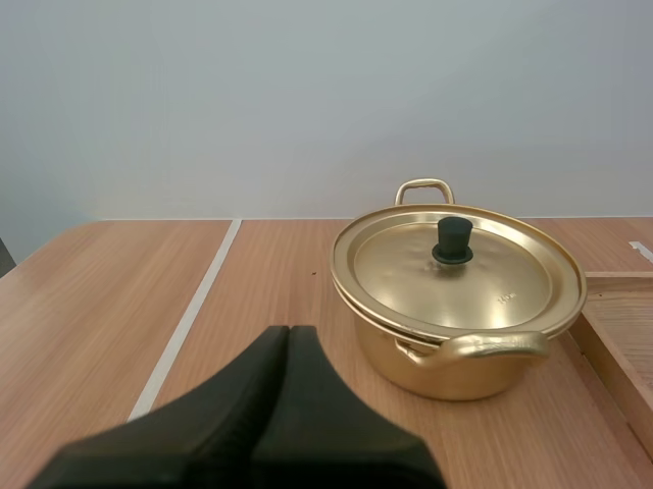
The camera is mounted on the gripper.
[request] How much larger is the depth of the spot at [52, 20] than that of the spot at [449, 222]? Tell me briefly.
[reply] 12.6 centimeters farther.
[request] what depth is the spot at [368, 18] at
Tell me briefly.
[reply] Looks like 38.1 centimeters.
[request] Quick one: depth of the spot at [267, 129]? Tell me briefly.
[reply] 44.3 centimeters, roughly.
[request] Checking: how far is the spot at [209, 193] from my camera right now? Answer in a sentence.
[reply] It's roughly 48.7 centimeters from the lens.
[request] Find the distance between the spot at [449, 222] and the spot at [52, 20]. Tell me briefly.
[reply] Roughly 43.4 centimeters in a straight line.
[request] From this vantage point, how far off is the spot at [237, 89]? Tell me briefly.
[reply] About 42.1 centimeters from the camera.
